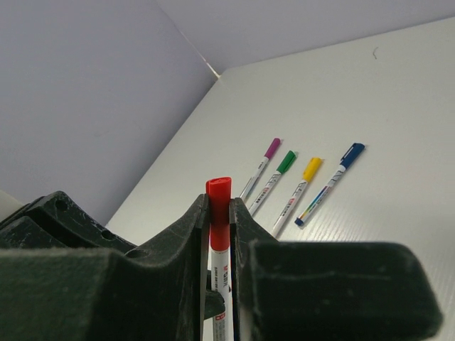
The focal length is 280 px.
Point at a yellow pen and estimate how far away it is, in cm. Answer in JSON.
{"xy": [315, 163], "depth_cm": 40.4}
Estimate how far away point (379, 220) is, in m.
0.307
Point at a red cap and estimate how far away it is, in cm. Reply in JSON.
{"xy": [217, 188], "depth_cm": 14.0}
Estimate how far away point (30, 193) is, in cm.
64.0
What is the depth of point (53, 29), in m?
0.629
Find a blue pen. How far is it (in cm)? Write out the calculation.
Pixel: (357, 148)
Endpoints: (296, 224), (360, 143)
Span in the image = √((360 − 296)² + (224 − 143)²) = 103 px
Real span ≈ 13.9 cm
Distance = focal length × real span / span in the image = 280 × 13.9 / 103 = 37.8 cm
